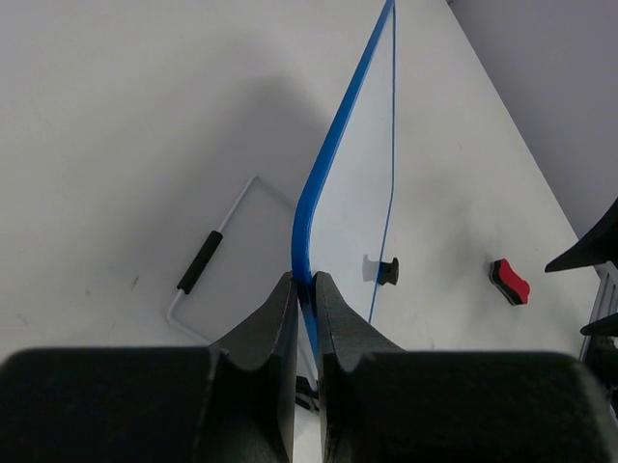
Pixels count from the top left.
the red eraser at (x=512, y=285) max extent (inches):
3.0
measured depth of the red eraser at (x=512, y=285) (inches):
21.1
